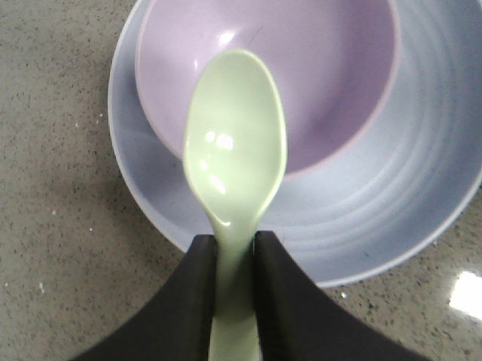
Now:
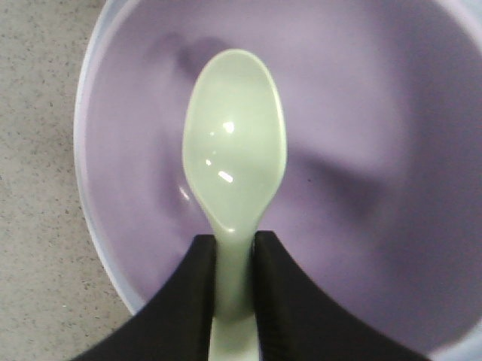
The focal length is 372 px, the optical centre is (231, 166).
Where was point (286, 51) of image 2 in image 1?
[279, 14]
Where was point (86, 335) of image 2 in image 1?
[65, 234]
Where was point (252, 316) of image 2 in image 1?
moved
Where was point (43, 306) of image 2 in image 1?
[29, 208]
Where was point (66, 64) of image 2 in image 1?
[112, 11]
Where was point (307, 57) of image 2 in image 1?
[292, 20]
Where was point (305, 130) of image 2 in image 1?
[283, 67]
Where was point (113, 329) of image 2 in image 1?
[93, 228]
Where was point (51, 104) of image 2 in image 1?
[90, 39]
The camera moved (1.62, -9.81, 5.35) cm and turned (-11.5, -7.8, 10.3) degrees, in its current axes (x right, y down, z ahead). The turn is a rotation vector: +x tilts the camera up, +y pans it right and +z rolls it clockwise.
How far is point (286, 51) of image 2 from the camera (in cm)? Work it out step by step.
In image 1: (279, 14)
Lens distortion: small
With the camera's turn undone = (279, 14) rotated by (11.5, 7.8, -10.3) degrees = (301, -100)
Shift in y = -100 - 51 = -151 px
Pixels from centre = -100 - 166 = -266 px
Depth = (focal length * move down - pixels from centre * move ahead) / shift = (372 * (-9.81) - (-266) * 5.35) / (-151) = (-3649.32 - (-1423.1)) / (-151) = -2226.22 / (-151) = 14.7 cm
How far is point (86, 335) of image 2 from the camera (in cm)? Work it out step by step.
In image 1: (65, 234)
Lens distortion: small
With the camera's turn undone = (65, 234) rotated by (11.5, 7.8, -10.3) degrees = (133, 180)
Shift in y = 180 - 335 = -155 px
Pixels from centre = 180 - 166 = 14 px
Depth = (focal length * move down - pixels from centre * move ahead) / shift = (372 * (-9.81) - 14 * 5.35) / (-155) = (-3649.32 - 74.9) / (-155) = -3724.22 / (-155) = 24.0 cm
